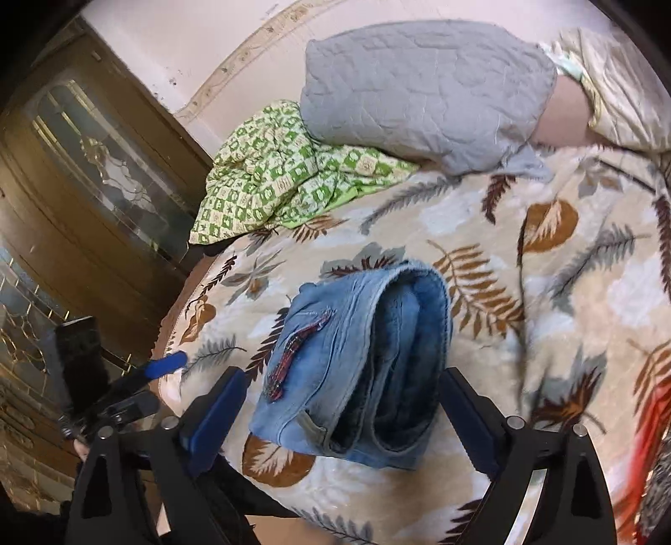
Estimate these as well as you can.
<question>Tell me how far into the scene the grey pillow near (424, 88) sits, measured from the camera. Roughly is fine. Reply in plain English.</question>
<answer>Judging by eye, the grey pillow near (424, 88) is 0.34 m from the camera.</answer>
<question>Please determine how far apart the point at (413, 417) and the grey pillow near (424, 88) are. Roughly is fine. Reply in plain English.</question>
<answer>A string stretched from the point at (413, 417) to the grey pillow near (424, 88) would measure 0.52 m.</answer>
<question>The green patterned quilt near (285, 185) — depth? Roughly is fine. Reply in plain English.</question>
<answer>The green patterned quilt near (285, 185) has a depth from the camera of 0.55 m.</answer>
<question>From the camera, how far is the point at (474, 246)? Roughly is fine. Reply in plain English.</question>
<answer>The distance between the lens and the point at (474, 246) is 0.33 m.</answer>
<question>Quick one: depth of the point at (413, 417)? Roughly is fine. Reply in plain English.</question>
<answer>In camera coordinates, the point at (413, 417) has a depth of 0.20 m.</answer>
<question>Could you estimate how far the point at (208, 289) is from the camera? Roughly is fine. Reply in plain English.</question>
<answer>Looking through the camera, the point at (208, 289) is about 0.65 m away.</answer>
